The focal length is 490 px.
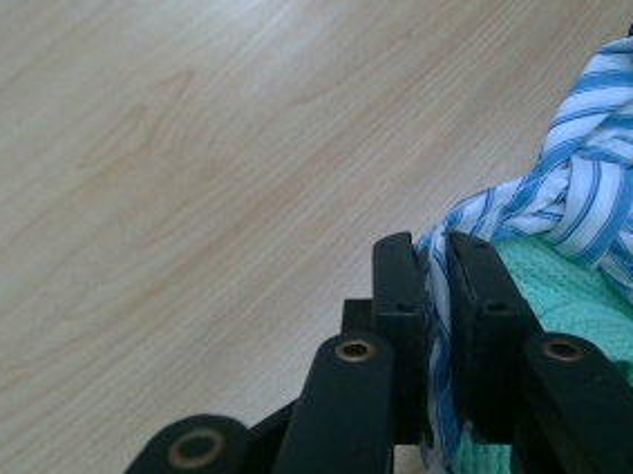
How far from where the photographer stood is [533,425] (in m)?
0.065

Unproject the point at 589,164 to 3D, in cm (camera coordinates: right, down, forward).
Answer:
(5.5, -1.5, 9.2)

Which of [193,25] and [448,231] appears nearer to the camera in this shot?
[448,231]

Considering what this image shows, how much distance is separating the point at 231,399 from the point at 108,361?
0.146 ft

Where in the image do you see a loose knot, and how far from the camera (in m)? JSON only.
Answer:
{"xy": [584, 184], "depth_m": 0.090}

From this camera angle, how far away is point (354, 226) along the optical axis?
176 mm

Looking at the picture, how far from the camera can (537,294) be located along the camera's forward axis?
9.9 centimetres

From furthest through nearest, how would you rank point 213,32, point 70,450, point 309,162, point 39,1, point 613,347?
1. point 39,1
2. point 213,32
3. point 309,162
4. point 70,450
5. point 613,347

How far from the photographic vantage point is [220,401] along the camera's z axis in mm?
157

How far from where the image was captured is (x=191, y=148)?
0.663ft

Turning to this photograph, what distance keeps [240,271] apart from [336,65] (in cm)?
9.9

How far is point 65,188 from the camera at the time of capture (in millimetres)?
202

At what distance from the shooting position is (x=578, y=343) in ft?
0.215

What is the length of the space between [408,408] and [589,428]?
0.098ft

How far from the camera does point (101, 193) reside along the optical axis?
0.199 meters

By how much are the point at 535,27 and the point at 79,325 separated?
21.7cm

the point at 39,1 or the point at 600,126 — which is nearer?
the point at 600,126

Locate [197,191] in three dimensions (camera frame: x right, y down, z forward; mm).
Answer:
(-44, -17, 193)
